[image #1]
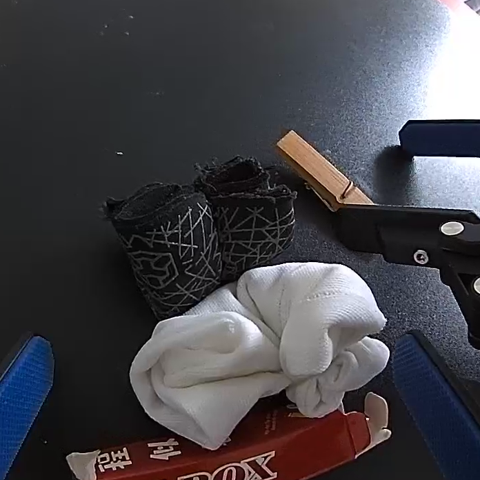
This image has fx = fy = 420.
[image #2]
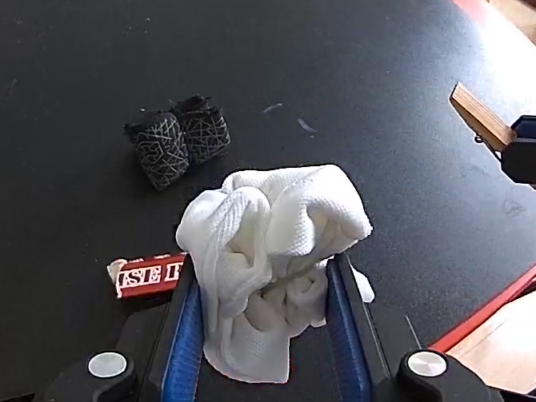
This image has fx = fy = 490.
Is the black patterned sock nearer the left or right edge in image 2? left
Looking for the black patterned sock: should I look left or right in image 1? left
